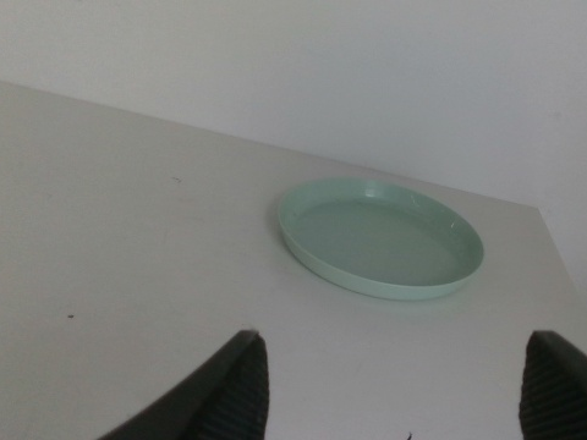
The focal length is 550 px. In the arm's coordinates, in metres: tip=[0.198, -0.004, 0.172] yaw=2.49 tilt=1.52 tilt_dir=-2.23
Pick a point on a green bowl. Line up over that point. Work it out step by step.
Green bowl: at (380, 236)
Spot straight below the gripper: below the image
Gap right in the image ≈ 0.027 m
Gap up in the image ≈ 0.370 m
Image right, in the arm's axes = (cos(yaw), sin(yaw)) = (cos(2.49), sin(2.49)) = (-0.795, 0.606)
Image up, in the arm's axes = (-sin(yaw), cos(yaw)) = (-0.606, -0.795)
Move = gap right × image right + gap up × image up = 0.027 × (-0.795, 0.606) + 0.370 × (-0.606, -0.795) = (-0.246, -0.278) m
New position = tip + move = (0.198, -0.004) + (-0.246, -0.278) = (-0.048, -0.282) m
Distance to move = √((-0.246)² + (-0.278)²) = 0.371 m
Lined up before moving (within 0.02 m)? 0.371 ≥ 0.02, so no
